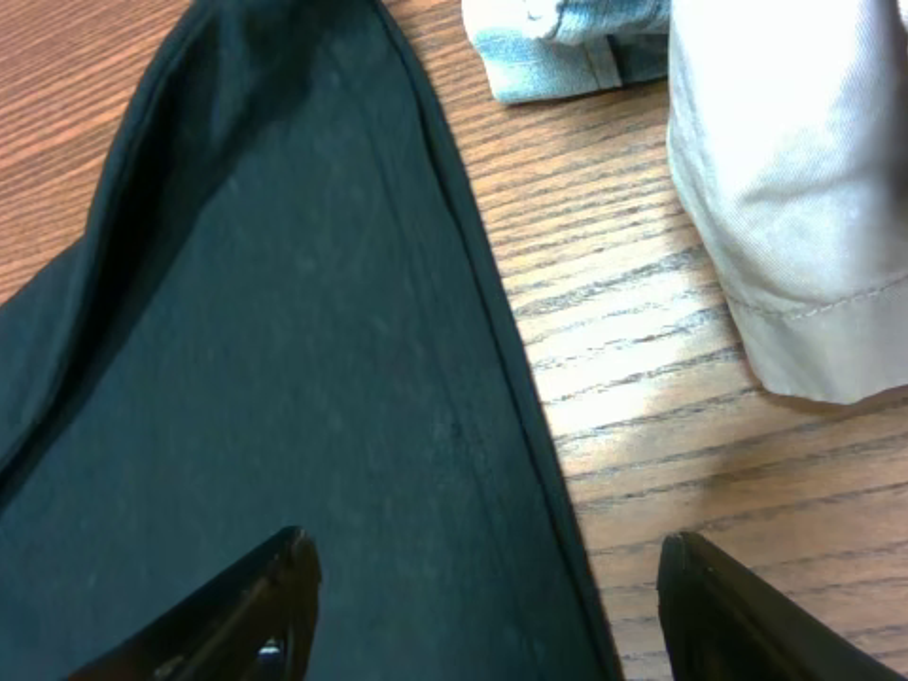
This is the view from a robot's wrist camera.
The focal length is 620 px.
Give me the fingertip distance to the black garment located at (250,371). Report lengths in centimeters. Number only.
13.0
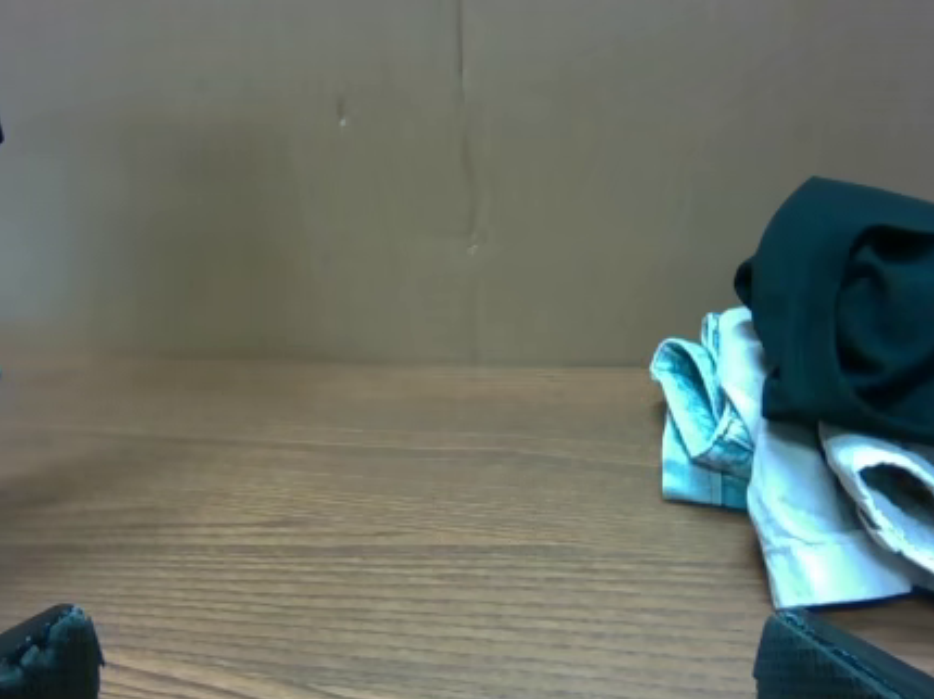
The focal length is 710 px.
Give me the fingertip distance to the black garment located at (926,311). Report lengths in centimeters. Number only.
34.2
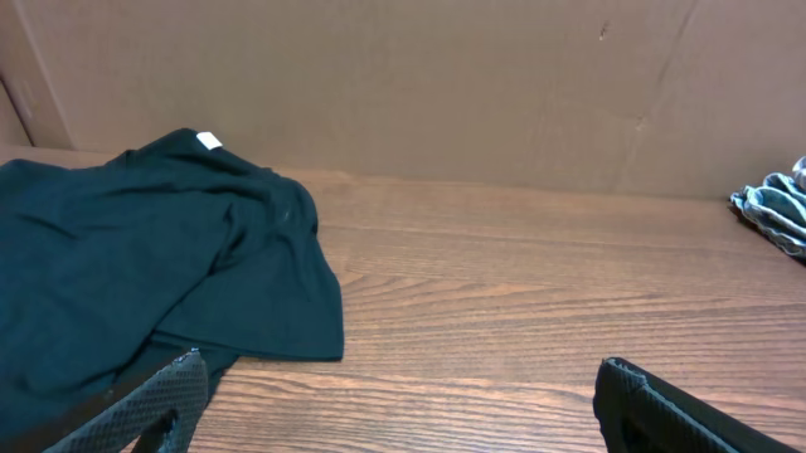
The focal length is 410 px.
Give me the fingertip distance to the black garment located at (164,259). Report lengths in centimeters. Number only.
32.3
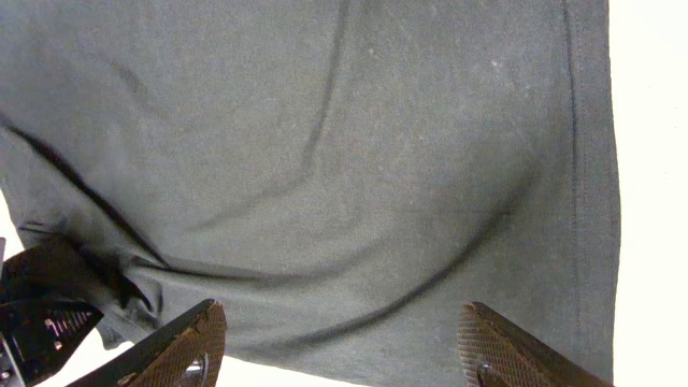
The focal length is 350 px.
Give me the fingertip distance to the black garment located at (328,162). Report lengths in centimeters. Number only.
17.7
